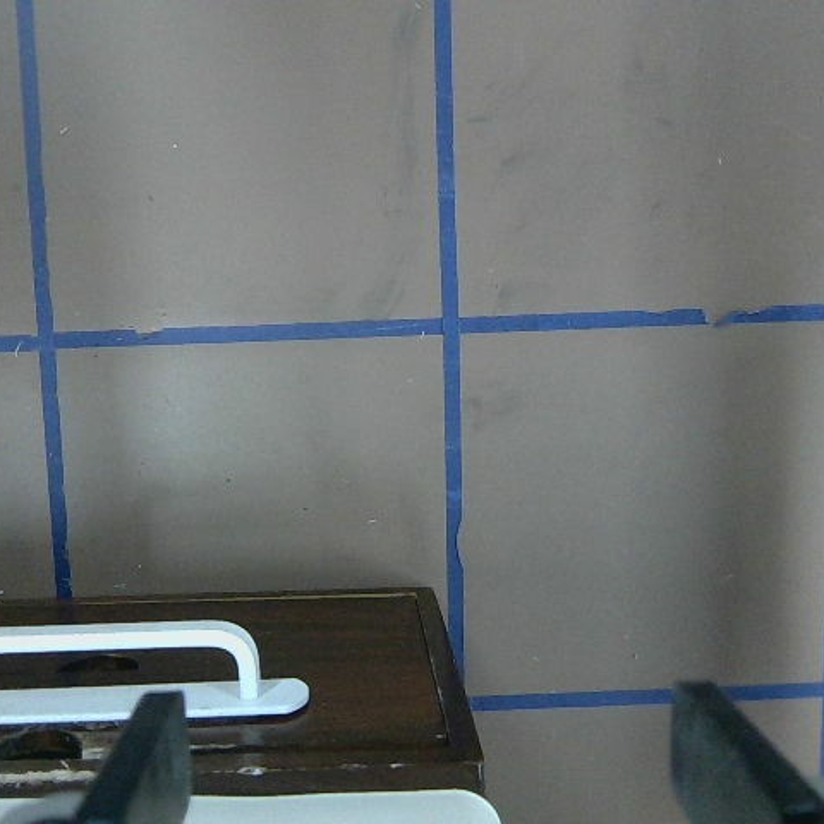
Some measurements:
Q: In this picture, the white bar handle is left of the gripper or right? Answer in JSON.
A: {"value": "left"}
